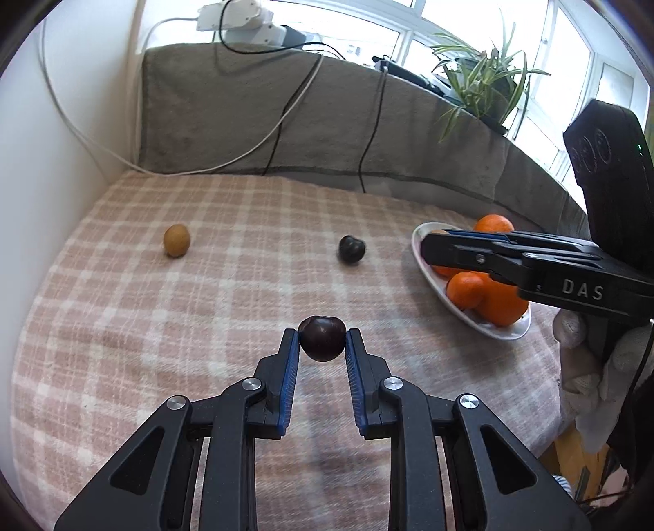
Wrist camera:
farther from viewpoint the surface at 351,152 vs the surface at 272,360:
surface at 351,152
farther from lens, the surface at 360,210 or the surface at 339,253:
surface at 360,210
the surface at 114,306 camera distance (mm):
148
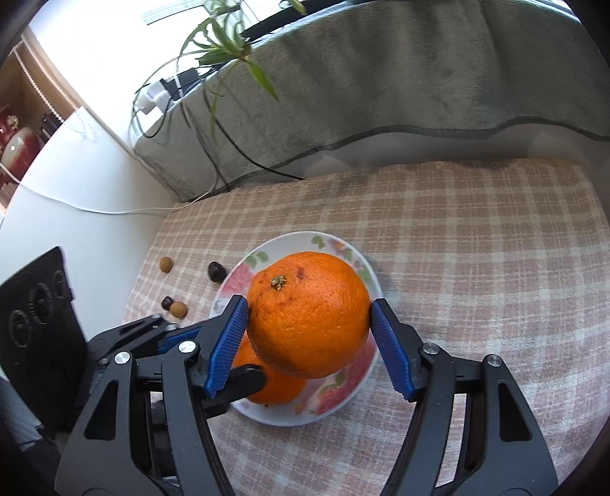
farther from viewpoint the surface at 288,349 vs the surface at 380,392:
surface at 380,392
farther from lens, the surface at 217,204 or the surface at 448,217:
surface at 217,204
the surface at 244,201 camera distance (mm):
380
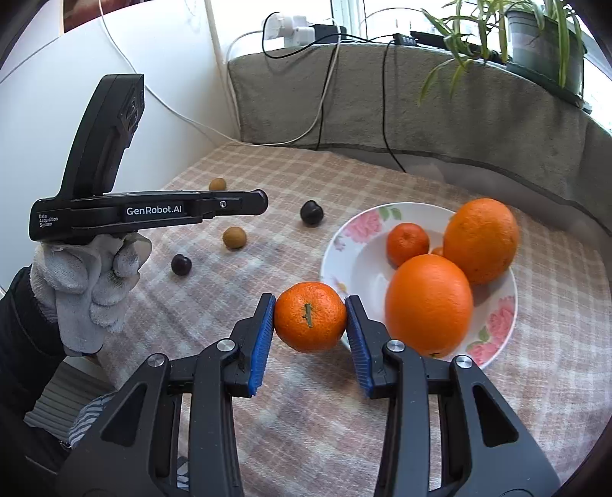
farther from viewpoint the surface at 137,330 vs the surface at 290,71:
surface at 290,71
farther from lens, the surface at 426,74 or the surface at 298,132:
surface at 298,132
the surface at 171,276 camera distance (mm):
241
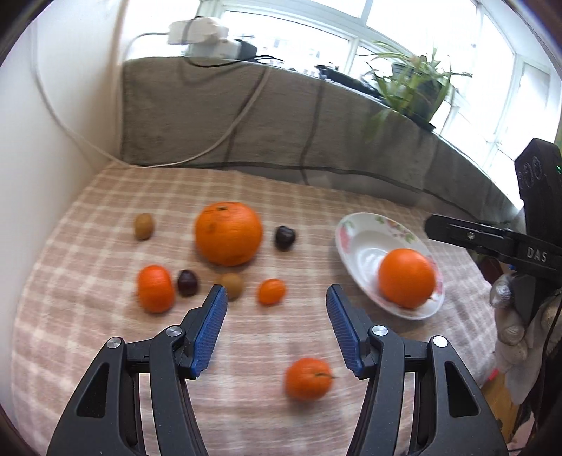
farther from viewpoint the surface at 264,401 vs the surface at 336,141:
surface at 336,141
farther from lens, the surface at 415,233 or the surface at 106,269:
surface at 415,233
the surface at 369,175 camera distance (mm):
428
